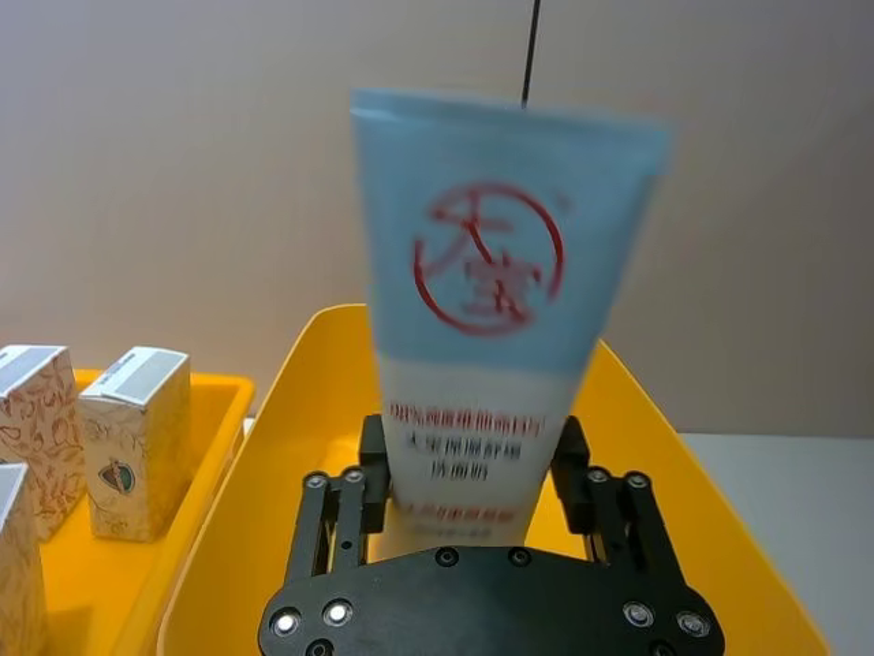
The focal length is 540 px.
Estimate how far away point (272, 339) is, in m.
0.436
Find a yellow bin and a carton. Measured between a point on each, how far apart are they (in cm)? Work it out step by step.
Yellow bin: pixel (322, 392), depth: about 38.4 cm
Carton: pixel (134, 410), depth: about 27.9 cm
Gap across the image: about 7.6 cm
Depth gap = 38.4 - 27.9 = 10.5 cm
Total distance = sqrt(gap across the image^2 + depth gap^2) = sqrt(7.6^2 + 10.5^2) = 13.0 cm
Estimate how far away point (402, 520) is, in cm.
15.9
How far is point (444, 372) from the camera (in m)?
0.134
